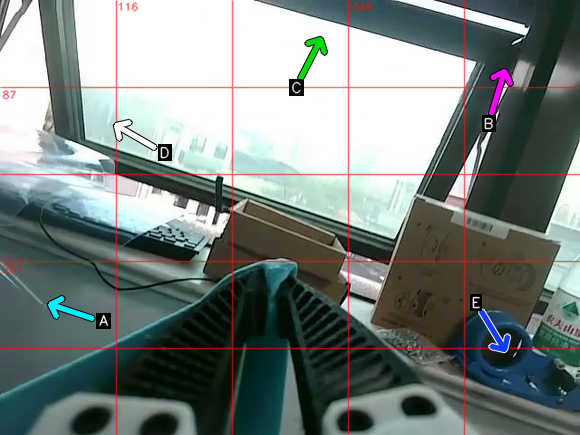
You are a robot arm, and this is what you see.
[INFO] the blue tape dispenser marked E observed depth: 57.4 cm
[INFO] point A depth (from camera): 53.5 cm
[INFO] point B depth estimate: 78.2 cm
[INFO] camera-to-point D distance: 92.1 cm
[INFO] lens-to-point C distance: 84.5 cm
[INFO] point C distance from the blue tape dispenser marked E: 66.2 cm
